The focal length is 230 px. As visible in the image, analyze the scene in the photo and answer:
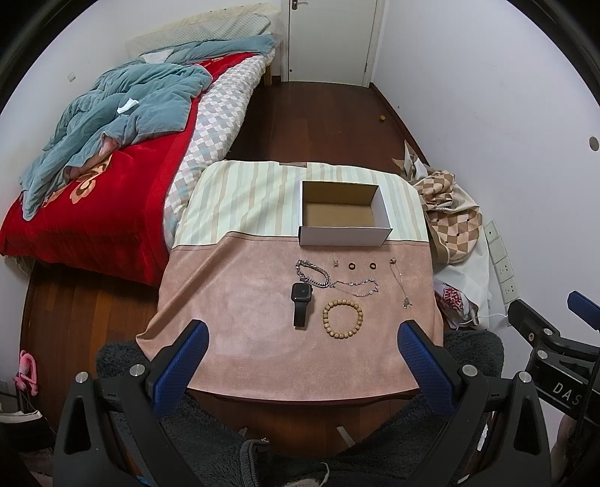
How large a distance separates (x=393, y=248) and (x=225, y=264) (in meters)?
0.363

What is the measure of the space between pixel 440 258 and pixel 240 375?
78.6 cm

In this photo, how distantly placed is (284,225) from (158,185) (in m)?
0.341

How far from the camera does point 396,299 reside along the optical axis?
431mm

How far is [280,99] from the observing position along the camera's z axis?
66.40 inches

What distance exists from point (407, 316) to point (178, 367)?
43.6cm

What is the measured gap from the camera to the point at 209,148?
0.624 meters

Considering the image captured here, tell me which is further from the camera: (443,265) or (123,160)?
(443,265)

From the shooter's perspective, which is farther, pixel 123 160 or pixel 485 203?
pixel 485 203

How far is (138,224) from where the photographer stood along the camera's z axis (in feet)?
1.532

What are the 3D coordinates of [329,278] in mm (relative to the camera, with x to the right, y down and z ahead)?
(54, 48, 446)

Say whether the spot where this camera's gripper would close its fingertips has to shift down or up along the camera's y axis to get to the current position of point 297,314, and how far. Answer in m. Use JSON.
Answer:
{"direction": "down", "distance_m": 0.066}

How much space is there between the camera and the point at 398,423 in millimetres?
296

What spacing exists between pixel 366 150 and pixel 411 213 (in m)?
1.029

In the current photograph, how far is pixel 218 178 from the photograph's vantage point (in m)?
0.558

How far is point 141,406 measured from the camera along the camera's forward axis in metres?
0.047

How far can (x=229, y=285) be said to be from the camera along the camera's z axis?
43.1cm

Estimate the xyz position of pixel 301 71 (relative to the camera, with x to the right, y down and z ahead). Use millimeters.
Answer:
(-3, -1890, 1829)

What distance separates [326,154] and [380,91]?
4.160 ft

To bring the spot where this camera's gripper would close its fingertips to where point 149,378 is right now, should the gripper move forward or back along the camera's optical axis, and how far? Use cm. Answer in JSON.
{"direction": "back", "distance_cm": 6.8}

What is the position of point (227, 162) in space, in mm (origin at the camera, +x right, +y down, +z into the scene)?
(-207, -257, 586)

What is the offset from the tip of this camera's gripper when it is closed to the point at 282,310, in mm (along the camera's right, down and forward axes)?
(-36, 69, 285)

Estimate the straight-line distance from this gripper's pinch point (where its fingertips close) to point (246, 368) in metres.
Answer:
0.299

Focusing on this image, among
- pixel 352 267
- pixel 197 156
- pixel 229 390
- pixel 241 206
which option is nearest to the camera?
pixel 229 390

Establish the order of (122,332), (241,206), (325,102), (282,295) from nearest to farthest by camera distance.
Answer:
(282,295) < (241,206) < (122,332) < (325,102)

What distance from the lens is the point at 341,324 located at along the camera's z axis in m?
0.406

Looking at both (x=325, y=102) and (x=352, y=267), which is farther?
(x=325, y=102)
